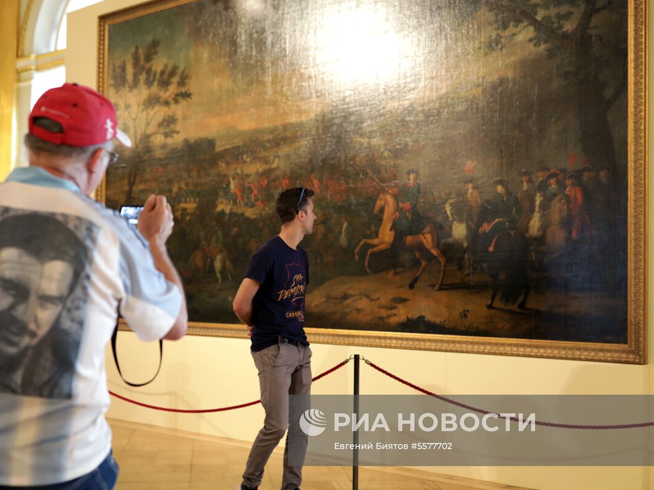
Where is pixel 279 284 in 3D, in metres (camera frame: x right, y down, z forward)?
(-0.33, 0.27, 5.52)

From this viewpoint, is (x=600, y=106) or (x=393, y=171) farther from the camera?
(x=393, y=171)

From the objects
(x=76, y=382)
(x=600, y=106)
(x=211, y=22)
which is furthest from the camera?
(x=211, y=22)

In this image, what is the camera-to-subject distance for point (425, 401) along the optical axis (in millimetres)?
7475

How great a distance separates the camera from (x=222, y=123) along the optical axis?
9.38 metres

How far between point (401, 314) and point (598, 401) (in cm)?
198

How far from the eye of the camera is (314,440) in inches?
320

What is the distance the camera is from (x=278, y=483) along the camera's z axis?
6.86 meters

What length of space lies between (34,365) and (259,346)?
3.76 metres

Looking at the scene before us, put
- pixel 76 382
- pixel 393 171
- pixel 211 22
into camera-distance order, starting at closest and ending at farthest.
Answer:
pixel 76 382 < pixel 393 171 < pixel 211 22

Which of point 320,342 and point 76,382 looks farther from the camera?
point 320,342

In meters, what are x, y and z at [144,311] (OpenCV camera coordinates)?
(-0.48, 0.17, 2.06)

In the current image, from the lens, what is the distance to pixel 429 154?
763 cm

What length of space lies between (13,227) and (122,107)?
9.01 m

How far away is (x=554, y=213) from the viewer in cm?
685

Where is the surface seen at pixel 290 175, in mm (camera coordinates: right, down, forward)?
(-394, -763, 8663)

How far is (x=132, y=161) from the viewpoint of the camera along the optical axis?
10.3 meters

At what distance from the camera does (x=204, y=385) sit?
30.2 ft

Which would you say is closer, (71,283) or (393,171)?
(71,283)

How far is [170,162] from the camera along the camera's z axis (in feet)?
32.3

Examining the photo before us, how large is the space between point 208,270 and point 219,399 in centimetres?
153

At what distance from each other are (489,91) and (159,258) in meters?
5.58

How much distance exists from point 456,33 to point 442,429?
12.1 feet
